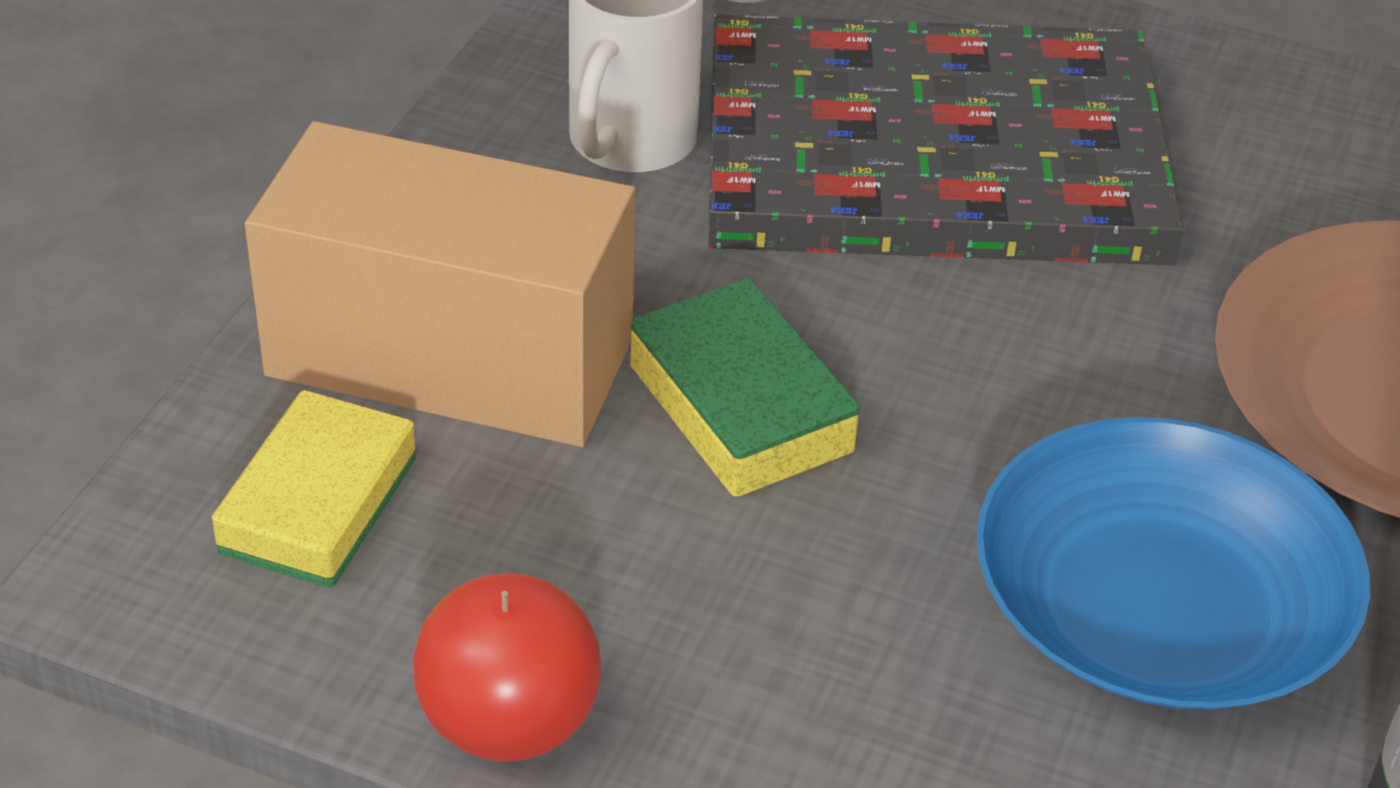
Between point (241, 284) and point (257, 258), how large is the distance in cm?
115.6

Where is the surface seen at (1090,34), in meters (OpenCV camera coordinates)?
(0.225, -0.207, 1.359)

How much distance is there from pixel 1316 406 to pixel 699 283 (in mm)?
318

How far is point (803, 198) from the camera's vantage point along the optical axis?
4.075 ft

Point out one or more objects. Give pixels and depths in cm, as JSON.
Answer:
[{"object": "box", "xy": [938, 141], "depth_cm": 128.2}]

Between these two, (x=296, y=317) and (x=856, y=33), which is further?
(x=856, y=33)

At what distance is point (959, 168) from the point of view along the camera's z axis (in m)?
1.265

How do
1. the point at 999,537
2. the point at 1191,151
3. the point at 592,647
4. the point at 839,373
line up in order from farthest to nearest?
1. the point at 1191,151
2. the point at 839,373
3. the point at 999,537
4. the point at 592,647

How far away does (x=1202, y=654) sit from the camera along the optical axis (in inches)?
41.43

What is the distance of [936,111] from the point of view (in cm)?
130.1

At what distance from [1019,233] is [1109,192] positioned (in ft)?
0.188

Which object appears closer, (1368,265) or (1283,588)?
(1283,588)

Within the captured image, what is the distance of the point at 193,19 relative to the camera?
2.556 meters

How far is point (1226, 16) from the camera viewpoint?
2626mm

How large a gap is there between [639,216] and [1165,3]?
1520mm

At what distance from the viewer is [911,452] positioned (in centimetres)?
114.4

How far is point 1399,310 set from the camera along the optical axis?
1226 mm

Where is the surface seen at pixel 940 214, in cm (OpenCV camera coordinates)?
(12.6, -9.4, 123.6)
